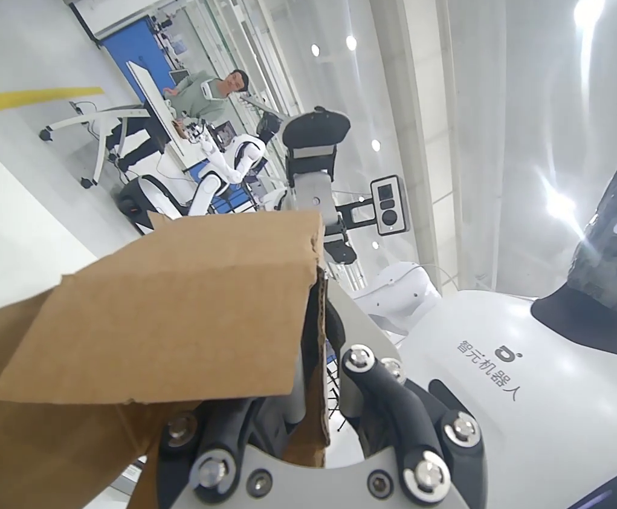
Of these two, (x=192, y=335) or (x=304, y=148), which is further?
(x=304, y=148)

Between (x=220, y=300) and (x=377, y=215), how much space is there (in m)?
0.300

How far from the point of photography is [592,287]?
31.7cm

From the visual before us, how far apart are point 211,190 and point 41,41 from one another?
2150 millimetres

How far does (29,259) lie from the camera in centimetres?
41.7

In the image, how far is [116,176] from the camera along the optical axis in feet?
8.745

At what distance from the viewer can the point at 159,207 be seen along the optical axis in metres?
2.359

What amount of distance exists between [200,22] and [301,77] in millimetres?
1938

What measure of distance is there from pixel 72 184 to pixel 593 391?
8.443 feet

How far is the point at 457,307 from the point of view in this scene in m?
0.376

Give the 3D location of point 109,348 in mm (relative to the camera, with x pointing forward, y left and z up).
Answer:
(74, 52, -24)

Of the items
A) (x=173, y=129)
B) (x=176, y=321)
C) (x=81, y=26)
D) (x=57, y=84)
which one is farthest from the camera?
(x=81, y=26)

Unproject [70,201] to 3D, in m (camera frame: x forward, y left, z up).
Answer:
(1.821, 1.483, 0.334)

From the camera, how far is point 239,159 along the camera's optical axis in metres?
2.575

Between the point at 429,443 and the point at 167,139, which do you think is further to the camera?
the point at 167,139

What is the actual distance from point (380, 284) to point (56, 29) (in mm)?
4713

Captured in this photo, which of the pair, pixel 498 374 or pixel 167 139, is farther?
pixel 167 139

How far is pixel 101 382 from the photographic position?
0.221 feet

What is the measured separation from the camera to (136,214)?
2395mm

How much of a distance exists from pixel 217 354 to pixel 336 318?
5.1 centimetres

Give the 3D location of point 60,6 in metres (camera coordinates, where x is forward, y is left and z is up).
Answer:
(3.742, 3.226, 3.222)

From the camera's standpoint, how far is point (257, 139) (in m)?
2.578

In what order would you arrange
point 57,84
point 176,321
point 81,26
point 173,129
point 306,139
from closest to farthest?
point 176,321 → point 306,139 → point 173,129 → point 57,84 → point 81,26
